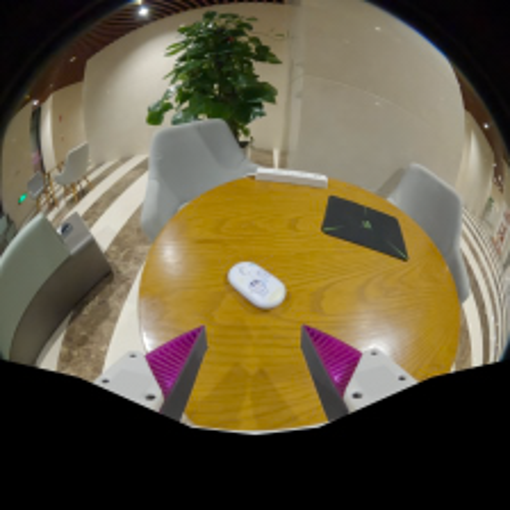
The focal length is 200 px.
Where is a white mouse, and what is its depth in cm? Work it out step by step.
Position in the image: (262, 290)
Opposite edges: (244, 297), (267, 274)
Span in the image = √((267 - 244)² + (297 - 274)²) = 33 px
Physical span ≈ 5.1 cm
Distance = focal length · physical span / span in the image = 200 · 5.1 / 33 = 30.9 cm
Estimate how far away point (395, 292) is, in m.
0.329
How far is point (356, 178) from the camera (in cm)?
103.6
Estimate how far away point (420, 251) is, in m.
0.418
